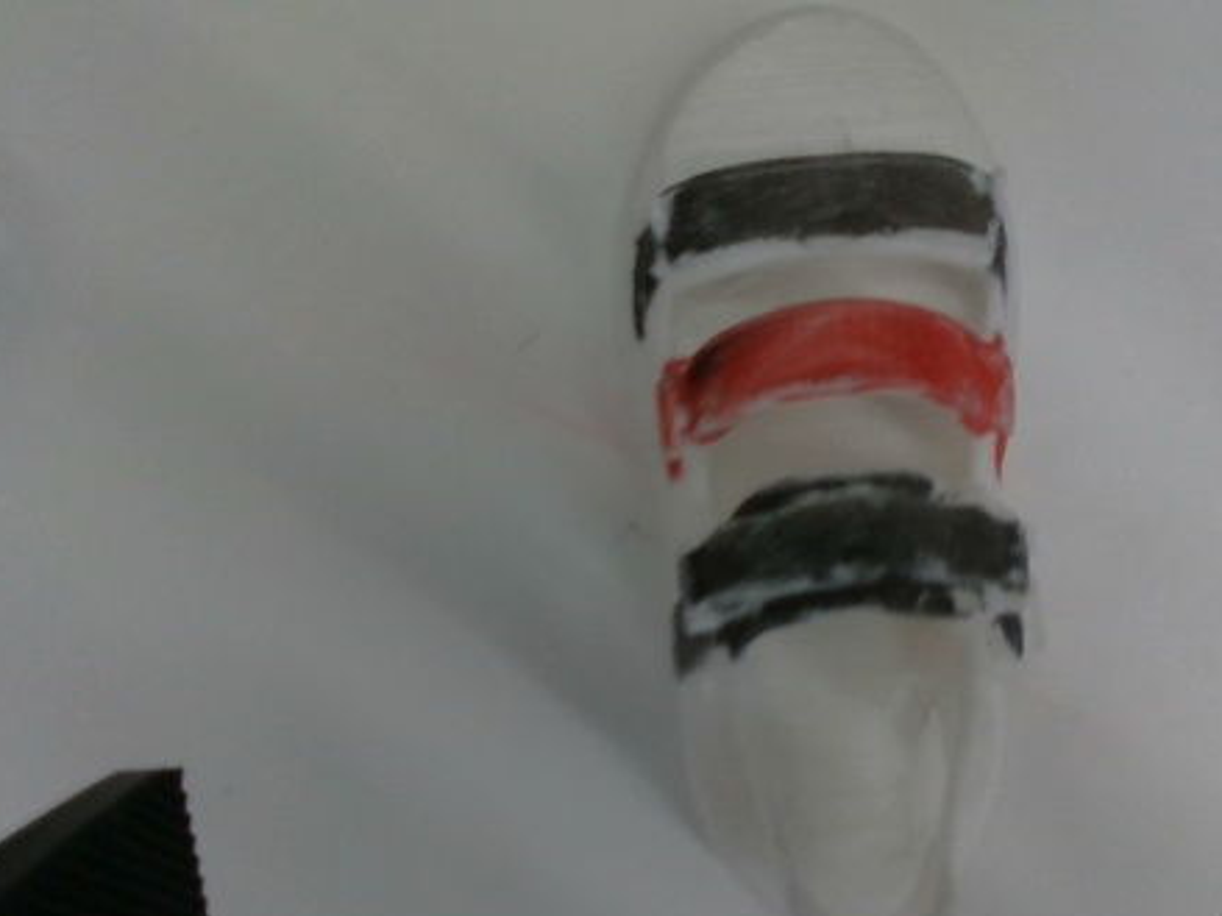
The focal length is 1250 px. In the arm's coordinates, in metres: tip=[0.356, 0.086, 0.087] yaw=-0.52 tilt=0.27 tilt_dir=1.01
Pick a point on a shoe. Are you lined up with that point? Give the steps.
Shoe: pixel (833, 530)
Spot straight below the gripper: (737, 733)
Offset right in the image ~ 0.010 m
Offset up in the image ~ 0.027 m
Image right, in the arm's axes = (cos(yaw), sin(yaw)) = (cos(-0.52), sin(-0.52)) = (0.868, -0.497)
Image up, in the arm's axes = (-sin(yaw), cos(yaw)) = (0.497, 0.868)
Move = offset right * image right + offset up * image up = 0.010 * (0.868, -0.497) + 0.027 * (0.497, 0.868) = (0.022, 0.018) m
Goal = tip + move = (0.356, 0.086) + (0.022, 0.018) = (0.378, 0.104) m
Length of the move = sqrt(0.022**2 + 0.018**2) = 0.028 m
Lined up (within 0.02 m)? 0.028 >= 0.02, so no
